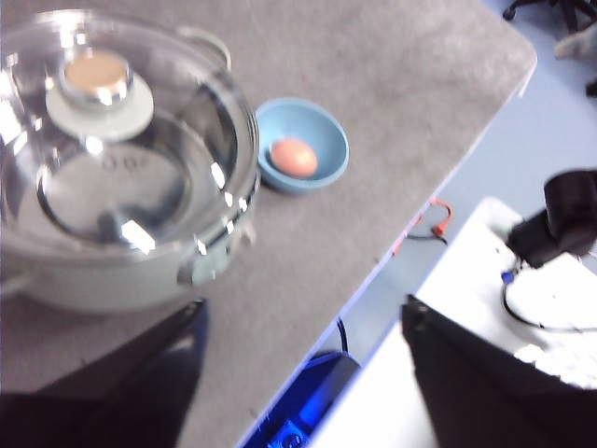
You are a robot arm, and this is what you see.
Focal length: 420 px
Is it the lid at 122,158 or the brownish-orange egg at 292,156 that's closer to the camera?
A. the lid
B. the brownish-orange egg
A.
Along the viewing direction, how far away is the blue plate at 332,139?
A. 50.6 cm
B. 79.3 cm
A.
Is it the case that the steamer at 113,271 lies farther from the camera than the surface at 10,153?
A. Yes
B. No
B.
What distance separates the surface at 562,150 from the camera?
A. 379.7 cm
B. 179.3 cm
B.
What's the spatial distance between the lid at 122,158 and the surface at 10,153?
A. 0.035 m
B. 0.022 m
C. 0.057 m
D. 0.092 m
D.
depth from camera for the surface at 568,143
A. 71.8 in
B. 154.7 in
A.
